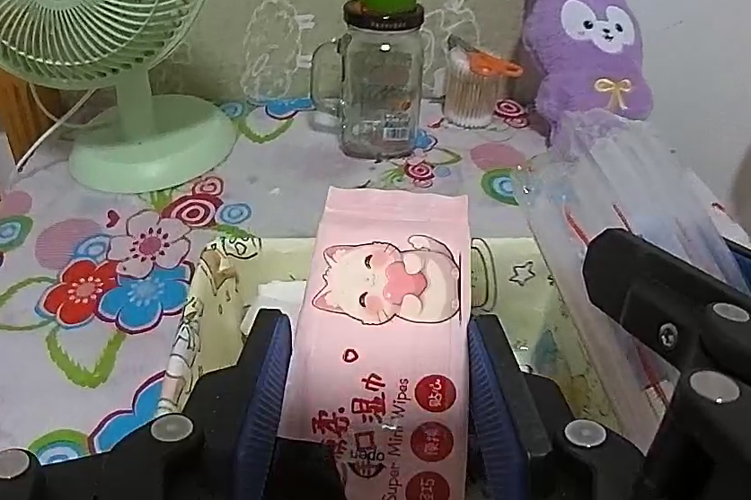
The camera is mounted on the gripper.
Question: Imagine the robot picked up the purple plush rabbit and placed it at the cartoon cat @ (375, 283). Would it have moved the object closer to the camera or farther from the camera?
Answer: Closer

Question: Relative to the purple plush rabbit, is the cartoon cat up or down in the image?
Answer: Down

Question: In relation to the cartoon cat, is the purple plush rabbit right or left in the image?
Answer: Right

